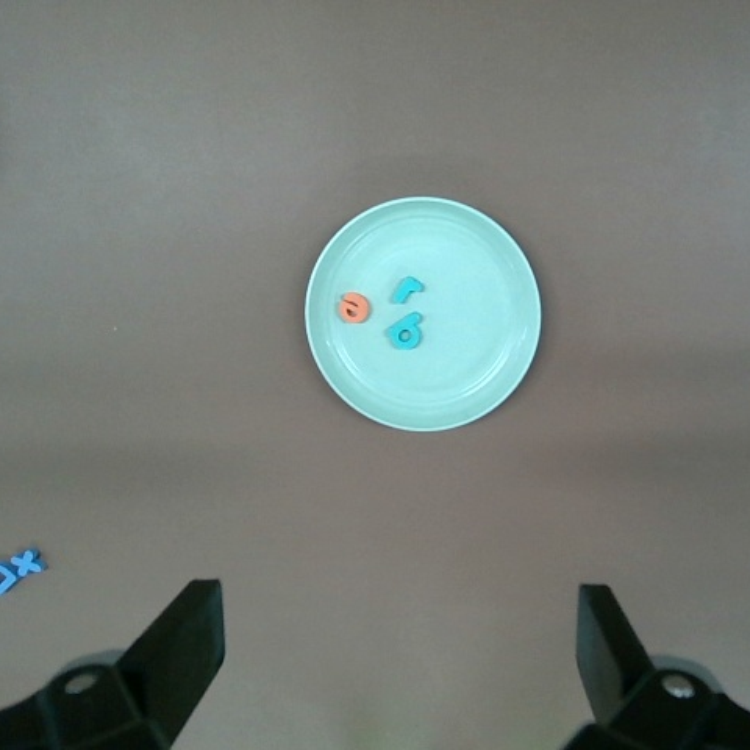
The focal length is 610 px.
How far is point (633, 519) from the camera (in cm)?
57.5
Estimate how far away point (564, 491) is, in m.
0.57
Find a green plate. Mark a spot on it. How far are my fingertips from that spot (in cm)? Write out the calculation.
Where the fingertips would meet: pixel (406, 597), depth ≈ 16.4 cm
Green plate: pixel (474, 367), depth ≈ 53.9 cm
Forward = object depth − fingertip depth = 53.9 − 16.4 = 37.5 cm
Right of the fingertips ≈ 3.6 cm
Down from the fingertips ≈ -6.8 cm
Total distance = √(forward² + right² + down²) = √(37.5² + 3.6² + (-6.8)²) = 38.3 cm
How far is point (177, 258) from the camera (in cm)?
52.6
